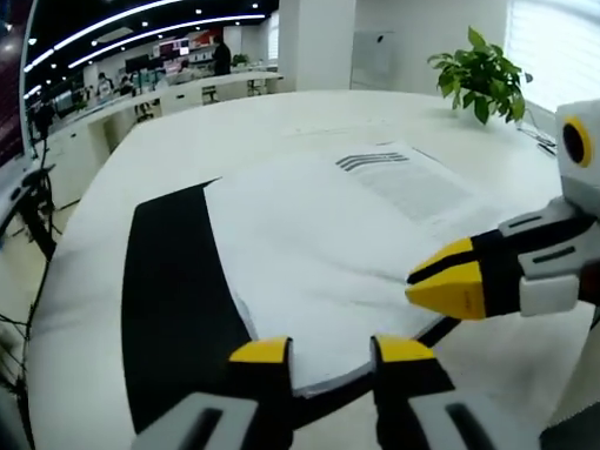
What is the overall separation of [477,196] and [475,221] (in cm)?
6.7

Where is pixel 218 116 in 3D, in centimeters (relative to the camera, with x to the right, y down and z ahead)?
(-25.8, -32.6, 67.8)

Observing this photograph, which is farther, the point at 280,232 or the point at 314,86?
the point at 314,86

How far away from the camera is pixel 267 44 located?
5.469 m

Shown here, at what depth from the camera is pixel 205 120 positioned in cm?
65.9

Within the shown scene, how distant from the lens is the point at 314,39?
218.2cm

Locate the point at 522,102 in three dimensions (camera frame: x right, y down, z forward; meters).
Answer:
(0.783, -0.452, 0.531)

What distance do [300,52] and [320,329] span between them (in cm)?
284.8

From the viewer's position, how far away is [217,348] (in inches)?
6.01

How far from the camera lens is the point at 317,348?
0.149m

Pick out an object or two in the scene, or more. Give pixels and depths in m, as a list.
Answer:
- potted plant (481, 78): 0.545 m
- blank sheet (306, 248): 0.222 m

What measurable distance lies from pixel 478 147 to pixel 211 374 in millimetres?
670

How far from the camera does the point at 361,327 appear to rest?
0.157m

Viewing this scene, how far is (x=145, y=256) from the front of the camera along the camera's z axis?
22.6cm

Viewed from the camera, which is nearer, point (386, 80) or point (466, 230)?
point (466, 230)

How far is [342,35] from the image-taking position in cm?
225.5

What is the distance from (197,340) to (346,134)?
1.503ft

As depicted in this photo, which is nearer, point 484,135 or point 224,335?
point 224,335
